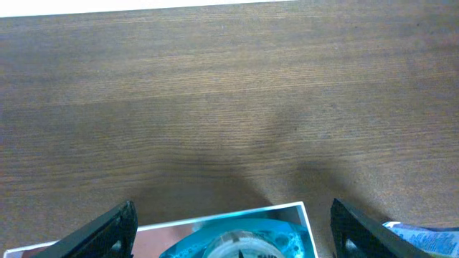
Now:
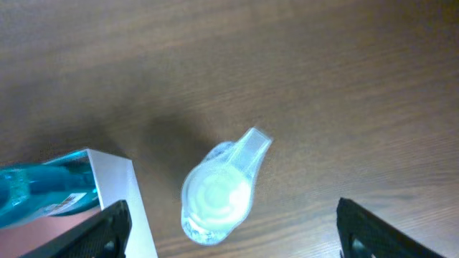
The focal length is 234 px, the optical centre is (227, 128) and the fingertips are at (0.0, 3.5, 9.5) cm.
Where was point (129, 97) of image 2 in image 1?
[274, 132]
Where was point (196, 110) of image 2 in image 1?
[351, 161]
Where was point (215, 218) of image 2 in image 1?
out of view
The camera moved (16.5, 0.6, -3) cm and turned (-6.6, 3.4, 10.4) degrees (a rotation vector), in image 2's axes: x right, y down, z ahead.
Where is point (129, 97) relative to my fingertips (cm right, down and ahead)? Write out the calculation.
Match in image 1: (274, 132)
Lens distortion: small
With the camera's turn undone = (274, 132) rotated by (6.6, -3.4, -10.4) degrees = (258, 98)
Shift in x = 258 - 129 = 129 px
Pixels from centre = 258 - 227 = 31 px
Depth = (focal length * move right - pixels from centre * move ahead) / shift = (234 * 16.5 - 31 * (-3)) / 129 = (3861 - (-93)) / 129 = 3954 / 129 = 30.7 cm
Right of the camera = (x - centre x) * depth / focal length = (129 - 227) * 30.7 / 234 = -12.9 cm
Down from the camera = (y - centre y) * depth / focal length = (97 - 128) * 30.7 / 234 = -4.1 cm
Offset = (right, down, depth) - fingertips = (-12.9, -4.1, 30.7) - (0.0, 3.5, 9.5) = (-12.9, -7.6, 21.2) cm
Between the fingers? no
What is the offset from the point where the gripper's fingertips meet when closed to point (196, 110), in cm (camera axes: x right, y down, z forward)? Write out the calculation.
Match in image 1: (351, 161)
Lens distortion: small
With the camera's turn undone = (351, 161) rotated by (6.6, -3.4, -10.4) degrees = (335, 113)
Shift in x = 335 - 196 = 139 px
Pixels from centre = 335 - 227 = 108 px
Depth = (focal length * move right - pixels from centre * move ahead) / shift = (234 * 16.5 - 108 * (-3)) / 139 = (3861 - (-324)) / 139 = 4185 / 139 = 30.1 cm
Right of the camera = (x - centre x) * depth / focal length = (196 - 227) * 30.1 / 234 = -4.0 cm
Down from the camera = (y - centre y) * depth / focal length = (110 - 128) * 30.1 / 234 = -2.3 cm
Offset = (right, down, depth) - fingertips = (-4.0, -2.3, 30.1) - (0.0, 3.5, 9.5) = (-4.0, -5.8, 20.6) cm
Between the fingers? no
